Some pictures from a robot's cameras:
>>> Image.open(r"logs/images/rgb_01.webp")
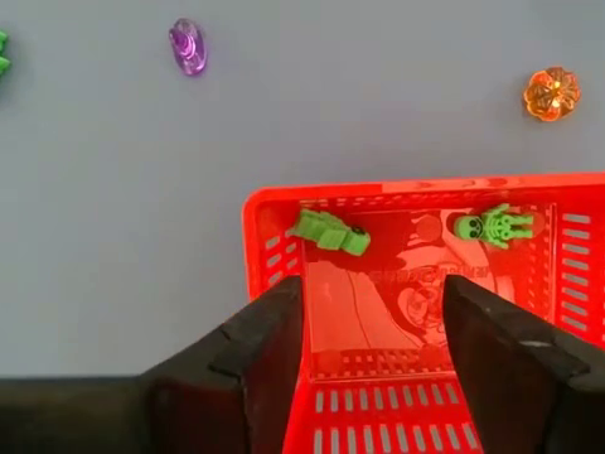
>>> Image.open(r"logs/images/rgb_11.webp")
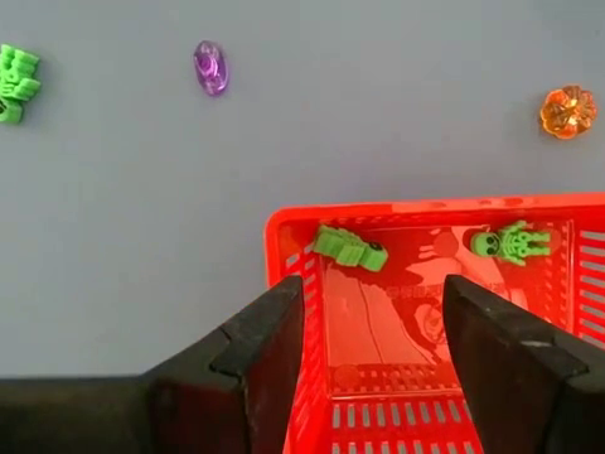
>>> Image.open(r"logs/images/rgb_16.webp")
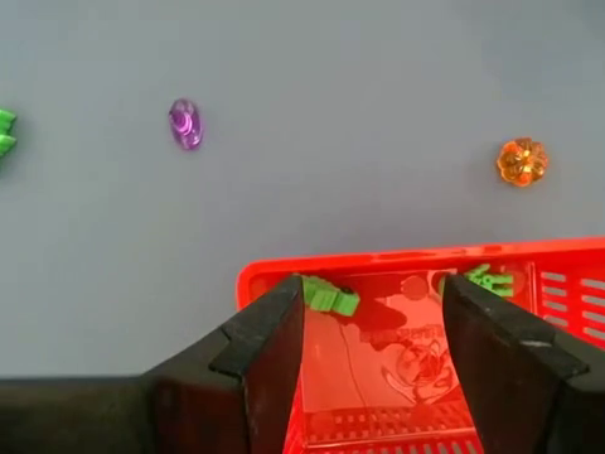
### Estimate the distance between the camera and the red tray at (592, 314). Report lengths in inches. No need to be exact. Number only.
6

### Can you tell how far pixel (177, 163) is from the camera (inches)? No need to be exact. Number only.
8

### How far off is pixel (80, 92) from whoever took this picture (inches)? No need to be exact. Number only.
8

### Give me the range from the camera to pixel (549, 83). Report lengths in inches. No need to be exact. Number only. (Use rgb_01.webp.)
7

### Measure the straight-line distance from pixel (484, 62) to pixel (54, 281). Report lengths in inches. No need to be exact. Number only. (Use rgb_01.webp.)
9

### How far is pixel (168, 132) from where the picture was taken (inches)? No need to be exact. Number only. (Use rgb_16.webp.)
8

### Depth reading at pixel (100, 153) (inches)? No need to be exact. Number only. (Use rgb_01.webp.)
8

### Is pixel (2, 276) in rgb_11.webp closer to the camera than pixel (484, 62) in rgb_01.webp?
Nope.

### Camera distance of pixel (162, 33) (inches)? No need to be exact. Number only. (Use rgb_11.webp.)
8

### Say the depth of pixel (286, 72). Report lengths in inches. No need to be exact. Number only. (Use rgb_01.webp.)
8

